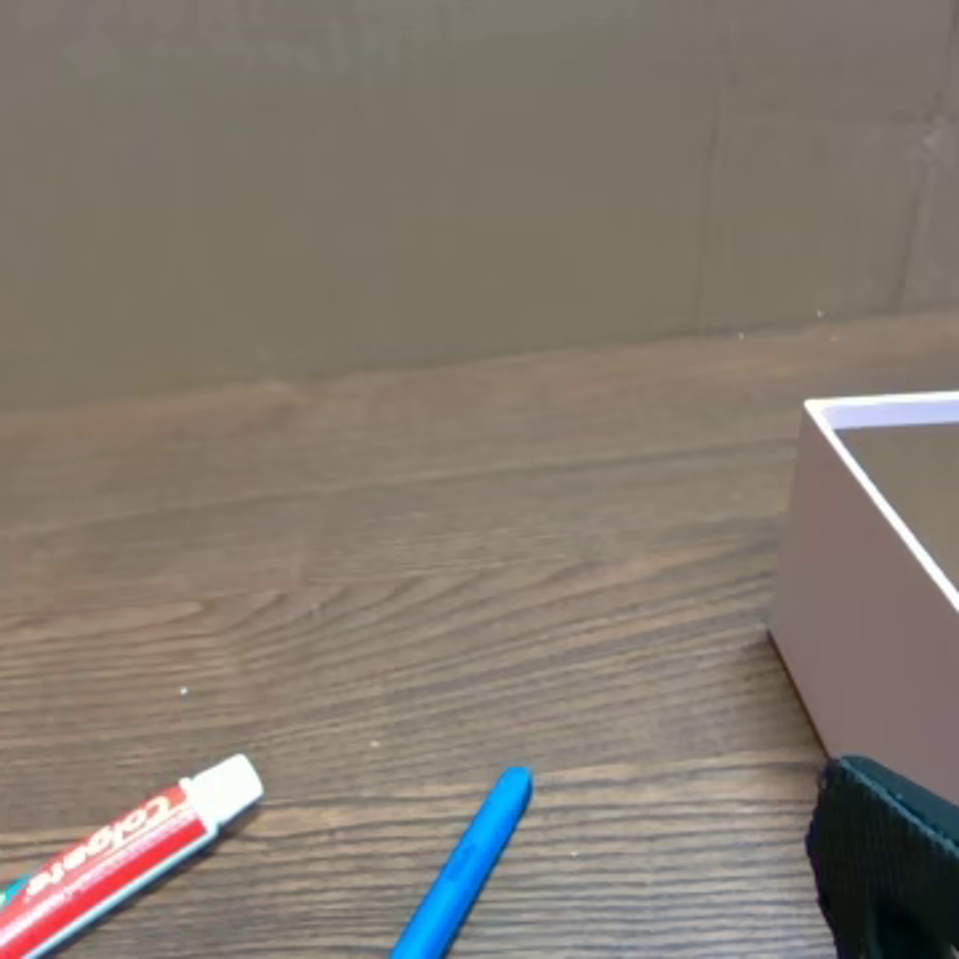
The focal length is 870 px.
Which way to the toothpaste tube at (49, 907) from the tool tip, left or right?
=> I'd say left.
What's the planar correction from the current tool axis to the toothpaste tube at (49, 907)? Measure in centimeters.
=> The alignment correction needed for the toothpaste tube at (49, 907) in the end effector's frame is 10.4 centimeters left and 15.6 centimeters down.
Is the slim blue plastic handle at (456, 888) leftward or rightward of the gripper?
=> Right, judging by the image.
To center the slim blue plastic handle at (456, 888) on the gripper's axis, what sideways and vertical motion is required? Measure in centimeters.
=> It's 1.8 centimeters right and 14.6 centimeters down in the gripper's frame.
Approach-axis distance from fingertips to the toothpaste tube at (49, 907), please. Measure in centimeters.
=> 10.5 centimeters.
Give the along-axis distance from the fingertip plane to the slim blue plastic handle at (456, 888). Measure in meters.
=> 0.103 meters forward.
